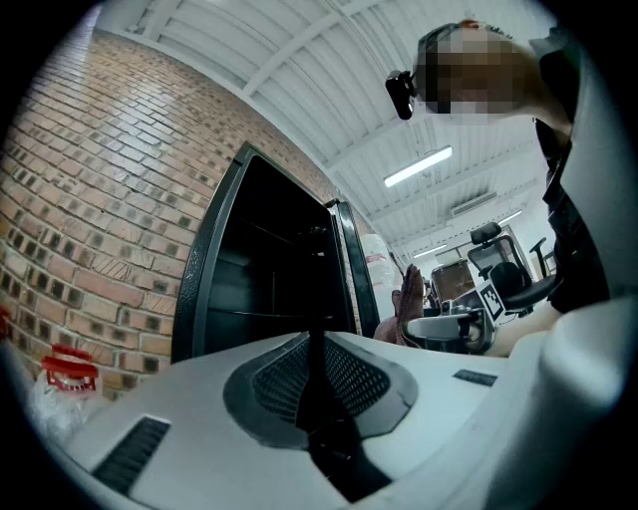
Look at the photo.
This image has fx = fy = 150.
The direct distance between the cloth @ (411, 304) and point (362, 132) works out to 242cm.
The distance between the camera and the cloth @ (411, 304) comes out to 19cm.
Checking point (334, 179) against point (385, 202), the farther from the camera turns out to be point (385, 202).
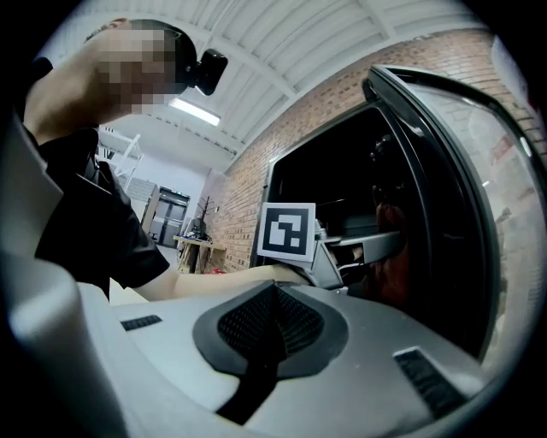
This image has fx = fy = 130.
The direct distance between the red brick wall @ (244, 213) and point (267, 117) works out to 158cm.
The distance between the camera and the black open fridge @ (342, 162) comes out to 31cm.
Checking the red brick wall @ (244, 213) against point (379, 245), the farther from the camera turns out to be the red brick wall @ (244, 213).
